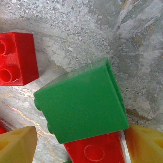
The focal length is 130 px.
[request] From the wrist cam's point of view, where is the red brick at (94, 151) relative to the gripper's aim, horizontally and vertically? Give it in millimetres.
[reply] 8 to the right, then 1 down
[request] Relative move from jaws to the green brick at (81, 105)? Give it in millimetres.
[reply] 0 to the left, then 35 up, then 18 back
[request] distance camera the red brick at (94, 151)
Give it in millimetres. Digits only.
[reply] 81
